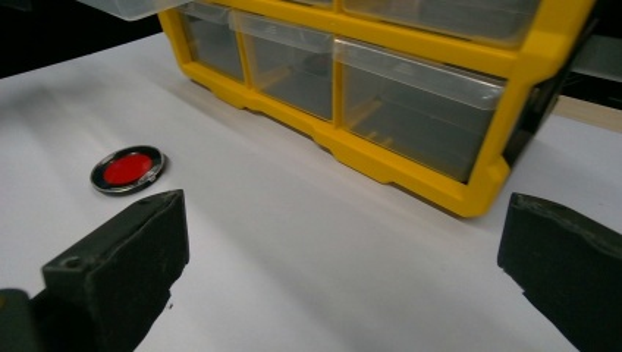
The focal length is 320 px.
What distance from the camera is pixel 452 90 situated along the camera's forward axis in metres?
0.183

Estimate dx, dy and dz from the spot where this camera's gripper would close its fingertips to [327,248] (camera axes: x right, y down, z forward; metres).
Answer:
(0.004, 0.041, 0.108)

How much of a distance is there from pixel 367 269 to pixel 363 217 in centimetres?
4.3

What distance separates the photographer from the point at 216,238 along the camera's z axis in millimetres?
232

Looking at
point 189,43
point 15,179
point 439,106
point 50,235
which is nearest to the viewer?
point 439,106

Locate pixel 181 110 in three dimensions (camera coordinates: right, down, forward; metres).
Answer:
(-0.148, -0.076, 0.366)

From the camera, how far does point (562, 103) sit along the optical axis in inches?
13.36

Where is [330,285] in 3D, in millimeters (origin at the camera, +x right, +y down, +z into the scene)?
(13, 68, 201)

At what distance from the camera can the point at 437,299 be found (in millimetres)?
190

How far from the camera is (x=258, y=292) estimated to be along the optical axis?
0.199m

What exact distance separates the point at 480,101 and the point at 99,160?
12.84 inches

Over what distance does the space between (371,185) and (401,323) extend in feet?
0.366

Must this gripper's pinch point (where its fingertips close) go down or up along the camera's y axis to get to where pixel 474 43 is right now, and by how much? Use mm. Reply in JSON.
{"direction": "up", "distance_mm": 81}

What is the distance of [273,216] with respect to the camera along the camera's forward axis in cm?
24.4

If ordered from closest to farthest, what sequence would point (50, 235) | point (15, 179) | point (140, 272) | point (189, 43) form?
point (140, 272), point (50, 235), point (15, 179), point (189, 43)

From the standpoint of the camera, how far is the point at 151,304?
72 mm

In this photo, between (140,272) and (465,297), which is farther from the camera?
(465,297)

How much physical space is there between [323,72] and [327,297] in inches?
6.76

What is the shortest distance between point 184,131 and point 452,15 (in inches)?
10.60

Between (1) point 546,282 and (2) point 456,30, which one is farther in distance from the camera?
(2) point 456,30

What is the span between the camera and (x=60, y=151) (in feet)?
1.045

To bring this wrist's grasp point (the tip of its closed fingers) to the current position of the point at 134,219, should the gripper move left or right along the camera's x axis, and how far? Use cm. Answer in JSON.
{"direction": "left", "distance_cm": 4.9}

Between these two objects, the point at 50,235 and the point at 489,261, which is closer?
the point at 489,261

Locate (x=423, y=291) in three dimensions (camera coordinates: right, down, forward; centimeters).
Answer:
(7.0, 7.0, 19.4)

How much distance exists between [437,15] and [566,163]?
0.626ft

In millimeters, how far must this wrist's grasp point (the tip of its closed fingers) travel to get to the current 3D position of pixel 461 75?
119

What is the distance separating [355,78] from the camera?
0.792 ft
